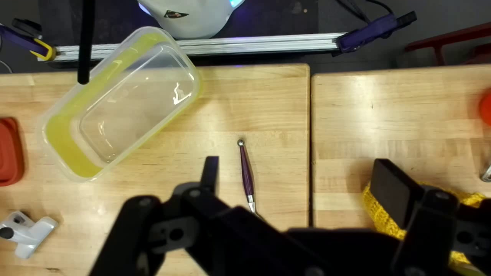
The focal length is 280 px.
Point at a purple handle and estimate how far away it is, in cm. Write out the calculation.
Location: (244, 161)
Endpoints: (243, 145), (249, 195)
Span in pixels = sqrt((249 - 243)^2 + (195 - 145)^2) = 50 px
True span ≈ 7.8 cm
Depth = focal length * true span / span in pixels = 280 * 7.8 / 50 = 43.7 cm
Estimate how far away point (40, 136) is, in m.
0.38
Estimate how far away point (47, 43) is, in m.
0.49
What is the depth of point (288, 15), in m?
0.47
